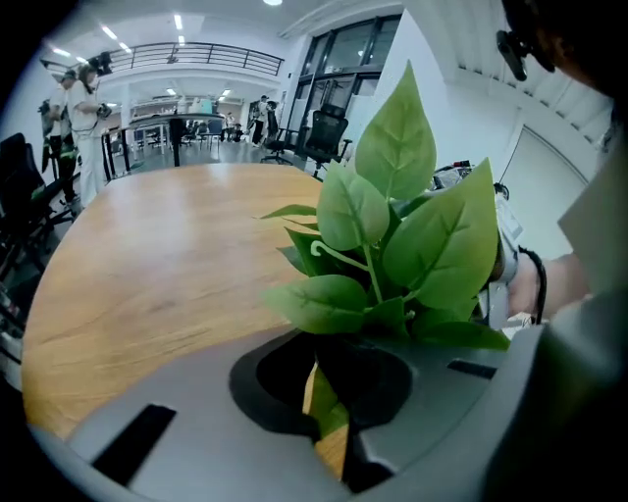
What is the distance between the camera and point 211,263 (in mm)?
219

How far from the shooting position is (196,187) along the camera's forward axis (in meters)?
0.395

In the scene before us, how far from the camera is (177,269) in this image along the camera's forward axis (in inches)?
7.40

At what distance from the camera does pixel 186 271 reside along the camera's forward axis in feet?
0.632

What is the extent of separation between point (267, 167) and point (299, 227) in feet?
1.974

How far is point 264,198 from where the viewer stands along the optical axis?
441 millimetres

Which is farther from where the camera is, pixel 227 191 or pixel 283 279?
pixel 227 191

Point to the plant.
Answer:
(392, 226)

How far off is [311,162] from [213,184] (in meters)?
3.068

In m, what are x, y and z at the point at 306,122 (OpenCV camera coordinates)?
(-0.252, -3.849, 3.613)

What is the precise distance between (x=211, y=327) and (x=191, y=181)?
0.543m

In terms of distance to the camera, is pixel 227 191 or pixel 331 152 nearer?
pixel 227 191

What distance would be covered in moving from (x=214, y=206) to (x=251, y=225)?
0.447ft

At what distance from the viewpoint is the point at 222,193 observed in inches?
15.92

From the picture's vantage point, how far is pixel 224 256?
0.780 feet

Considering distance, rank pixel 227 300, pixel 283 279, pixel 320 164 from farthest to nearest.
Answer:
1. pixel 320 164
2. pixel 283 279
3. pixel 227 300

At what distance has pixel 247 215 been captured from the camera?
0.351 m

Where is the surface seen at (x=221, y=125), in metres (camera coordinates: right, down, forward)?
(-2.209, -2.950, 2.534)
